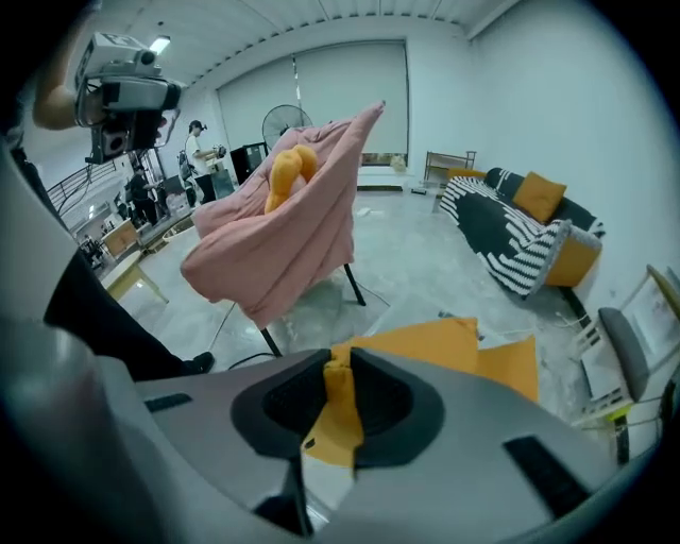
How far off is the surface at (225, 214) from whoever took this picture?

0.617 m

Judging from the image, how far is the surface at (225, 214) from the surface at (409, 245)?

1.249 m

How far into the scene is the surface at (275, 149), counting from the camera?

0.692 m

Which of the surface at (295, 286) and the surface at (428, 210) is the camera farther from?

The surface at (428, 210)

